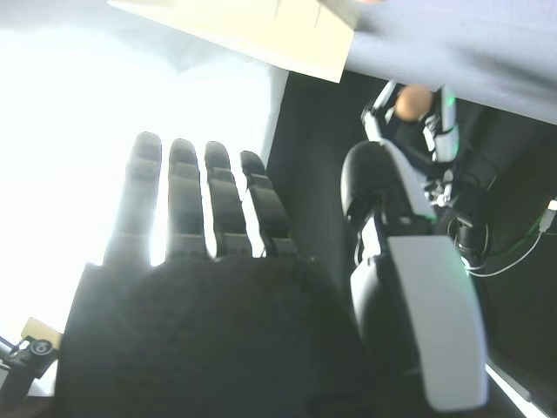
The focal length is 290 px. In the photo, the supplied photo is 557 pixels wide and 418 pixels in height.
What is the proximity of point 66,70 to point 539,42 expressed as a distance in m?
0.702

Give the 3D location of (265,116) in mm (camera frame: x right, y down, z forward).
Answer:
(-68, -357, 910)

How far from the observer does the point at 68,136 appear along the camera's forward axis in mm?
568

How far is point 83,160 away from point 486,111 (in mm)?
1054

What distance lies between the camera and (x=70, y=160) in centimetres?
58.7

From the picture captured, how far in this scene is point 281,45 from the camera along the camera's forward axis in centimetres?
33.2

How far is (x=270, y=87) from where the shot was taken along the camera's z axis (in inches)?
33.95

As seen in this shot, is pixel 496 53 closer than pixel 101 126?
Yes

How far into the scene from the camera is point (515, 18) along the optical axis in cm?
22.2

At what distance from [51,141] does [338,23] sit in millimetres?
567

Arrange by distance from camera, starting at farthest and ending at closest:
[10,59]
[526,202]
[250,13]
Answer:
[526,202] → [10,59] → [250,13]

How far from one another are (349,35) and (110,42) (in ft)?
1.497

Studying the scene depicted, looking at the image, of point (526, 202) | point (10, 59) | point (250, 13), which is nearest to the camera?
point (250, 13)

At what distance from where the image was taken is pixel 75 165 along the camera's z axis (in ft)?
1.957

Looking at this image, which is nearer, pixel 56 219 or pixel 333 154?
pixel 56 219

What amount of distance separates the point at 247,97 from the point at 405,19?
58.8 centimetres

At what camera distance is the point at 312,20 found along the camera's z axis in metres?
0.347

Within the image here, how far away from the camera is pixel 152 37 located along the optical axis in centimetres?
58.8

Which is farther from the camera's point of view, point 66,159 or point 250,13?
point 66,159

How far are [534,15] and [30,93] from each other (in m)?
0.713

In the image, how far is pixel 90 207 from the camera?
65.2 cm

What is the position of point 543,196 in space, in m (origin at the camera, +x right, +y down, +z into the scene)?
(0.713, -0.093, 0.784)

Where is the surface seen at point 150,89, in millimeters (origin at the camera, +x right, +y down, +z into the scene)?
(-305, -312, 635)
